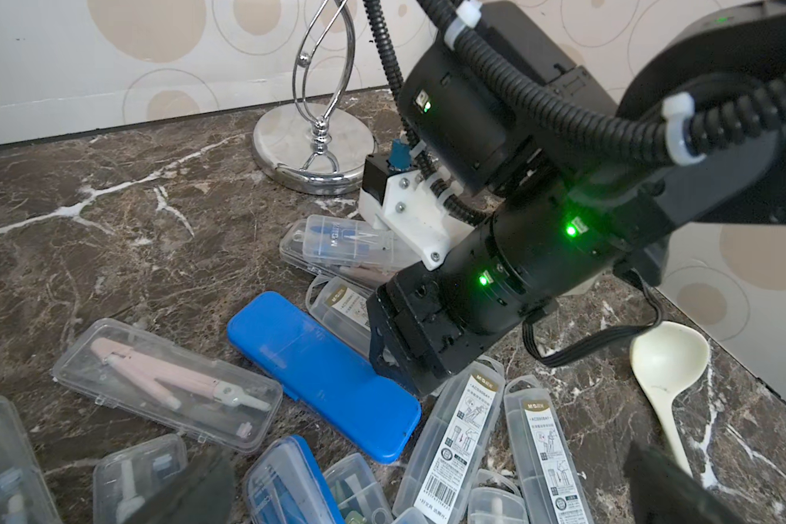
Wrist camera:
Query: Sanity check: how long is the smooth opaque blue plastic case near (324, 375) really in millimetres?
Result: 157
